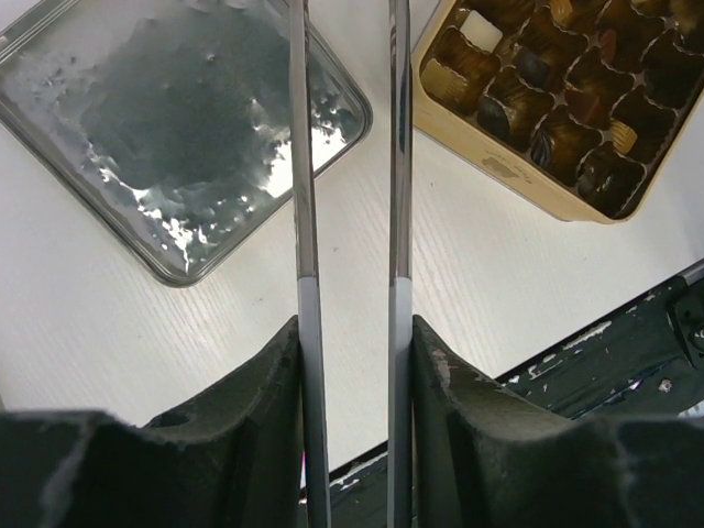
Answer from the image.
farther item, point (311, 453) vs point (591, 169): Point (591, 169).
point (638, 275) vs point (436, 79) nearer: Point (436, 79).
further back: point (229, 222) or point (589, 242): Point (589, 242).
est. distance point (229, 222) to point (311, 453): 23 cm.
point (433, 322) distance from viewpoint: 36 cm.
